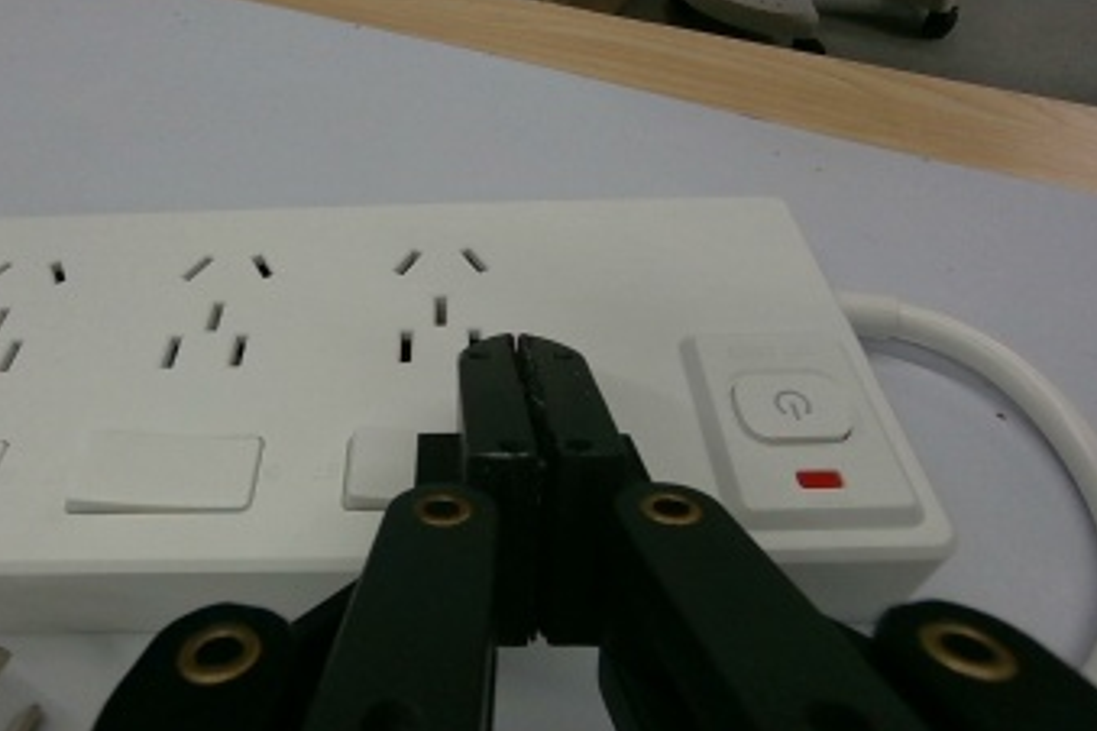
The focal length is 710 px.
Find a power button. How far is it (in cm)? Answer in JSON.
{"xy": [791, 409], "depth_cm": 11.5}
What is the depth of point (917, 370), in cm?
15.3
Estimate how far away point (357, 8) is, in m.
0.335
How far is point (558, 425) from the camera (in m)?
0.079
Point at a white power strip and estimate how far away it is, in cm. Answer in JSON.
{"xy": [105, 405], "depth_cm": 12.3}
